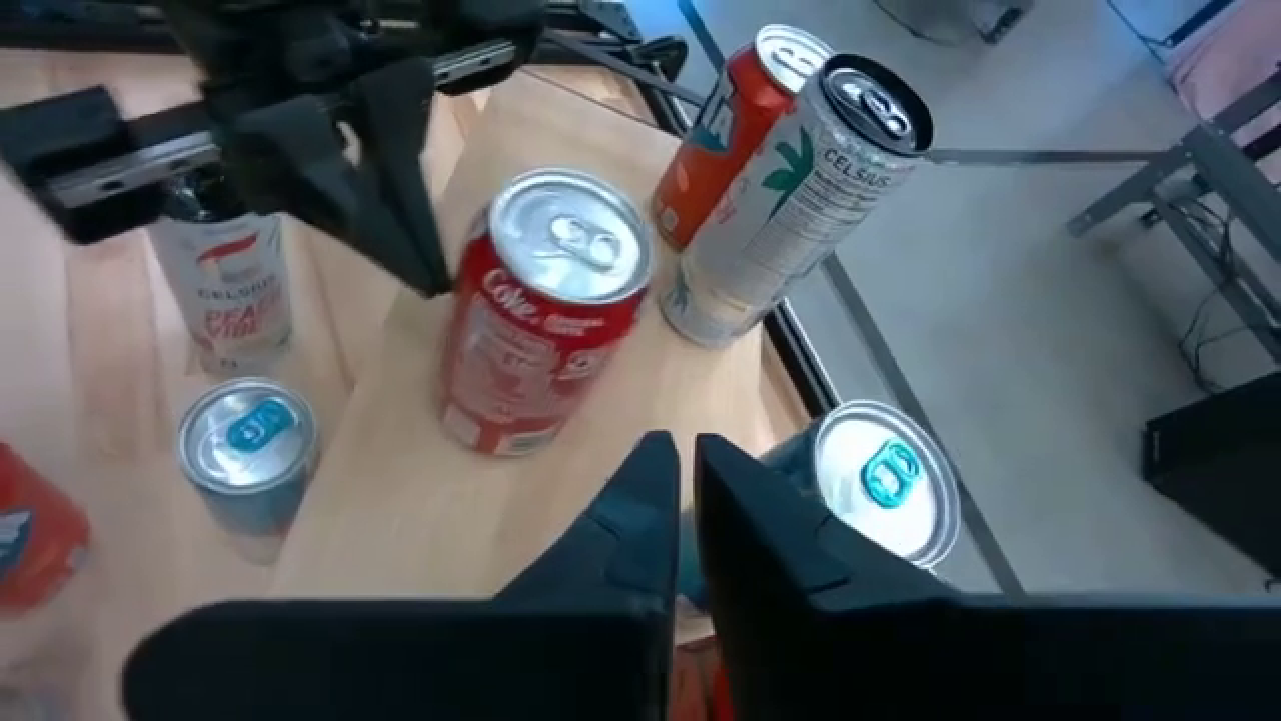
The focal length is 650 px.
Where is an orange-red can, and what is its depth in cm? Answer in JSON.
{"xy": [43, 517], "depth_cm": 28.3}
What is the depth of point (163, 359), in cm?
39.5
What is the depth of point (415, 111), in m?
0.232
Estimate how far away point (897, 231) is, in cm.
222.8
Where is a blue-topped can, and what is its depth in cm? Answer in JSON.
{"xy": [247, 431], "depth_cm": 27.0}
